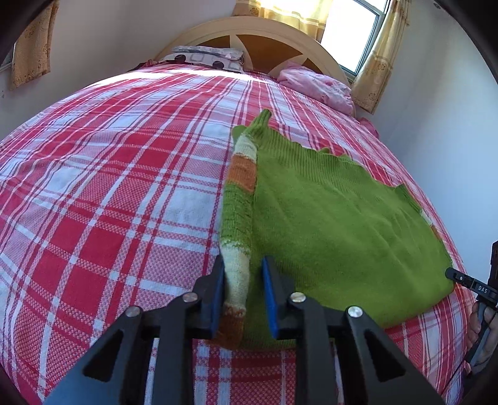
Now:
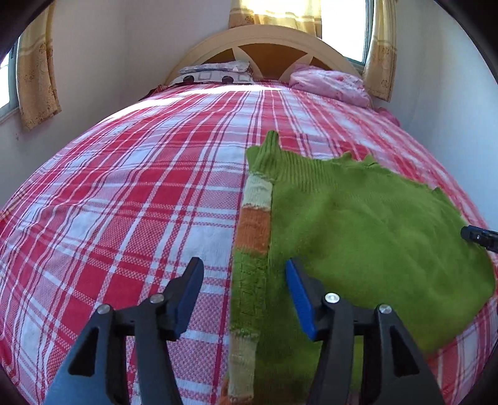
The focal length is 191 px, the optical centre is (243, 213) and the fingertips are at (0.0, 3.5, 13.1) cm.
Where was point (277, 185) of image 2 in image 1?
[262, 155]
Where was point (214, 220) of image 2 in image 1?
[197, 185]
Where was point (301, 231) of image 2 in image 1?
[281, 203]
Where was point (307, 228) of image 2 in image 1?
[287, 202]
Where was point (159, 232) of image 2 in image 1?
[143, 191]
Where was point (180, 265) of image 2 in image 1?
[163, 223]
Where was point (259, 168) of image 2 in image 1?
[250, 134]
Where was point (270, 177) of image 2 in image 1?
[258, 144]
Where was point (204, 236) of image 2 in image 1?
[187, 198]
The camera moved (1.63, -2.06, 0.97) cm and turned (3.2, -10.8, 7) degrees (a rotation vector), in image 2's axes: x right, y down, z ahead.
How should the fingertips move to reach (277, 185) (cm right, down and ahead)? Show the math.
Same point in image 1: (262, 155)
Lens distortion: too large to triangulate
Estimated depth ~ 16.7 cm
Right of the camera = (x - centre x) * depth / focal length = (277 - 243) * 16.7 / 191 = 3.0 cm
Down from the camera = (y - centre y) * depth / focal length = (185 - 213) * 16.7 / 191 = -2.4 cm
From the fingertips = (right, down, depth) - fingertips = (3.0, -2.4, 16.7) - (0.0, 3.5, 13.1) = (3.0, -5.9, 3.6) cm
Between the fingers? no
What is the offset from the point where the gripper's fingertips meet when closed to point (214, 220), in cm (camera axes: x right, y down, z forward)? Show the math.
Same point in image 1: (197, 185)
Lens distortion: small
Without the rotation = (197, 185) rotated by (-3.2, 10.8, -7) degrees = (232, 200)
Shift in y = 200 - 220 = -20 px
Pixels from centre = 200 - 213 = -13 px
Depth = (focal length * move down - pixels from centre * move ahead) / shift = (191 * (-2.06) - (-13) * 0.97) / (-20) = (-393.46 - (-12.61)) / (-20) = -380.85 / (-20) = 19.0 cm
Right of the camera = (x - centre x) * depth / focal length = (214 - 243) * 19.0 / 191 = -2.9 cm
Down from the camera = (y - centre y) * depth / focal length = (220 - 213) * 19.0 / 191 = 0.7 cm
From the fingertips = (right, down, depth) - fingertips = (-2.9, 0.7, 19.0) - (0.0, 3.5, 13.1) = (-2.9, -2.8, 5.9) cm
Between the fingers? no
